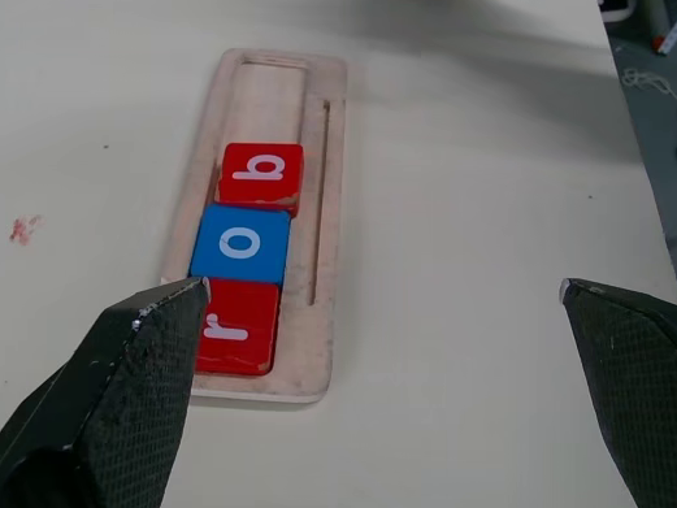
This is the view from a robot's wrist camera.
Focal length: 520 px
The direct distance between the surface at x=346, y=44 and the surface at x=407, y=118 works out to 5.5 centimetres.
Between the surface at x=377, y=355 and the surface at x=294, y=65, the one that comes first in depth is the surface at x=377, y=355.
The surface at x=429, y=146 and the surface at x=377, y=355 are 10.1 centimetres apart.
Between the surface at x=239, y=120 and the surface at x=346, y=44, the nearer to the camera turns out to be the surface at x=239, y=120.
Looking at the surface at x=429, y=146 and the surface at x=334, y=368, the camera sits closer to the surface at x=334, y=368.
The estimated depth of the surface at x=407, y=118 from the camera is 23.3 centimetres.
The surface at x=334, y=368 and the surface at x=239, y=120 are 11.2 centimetres apart.
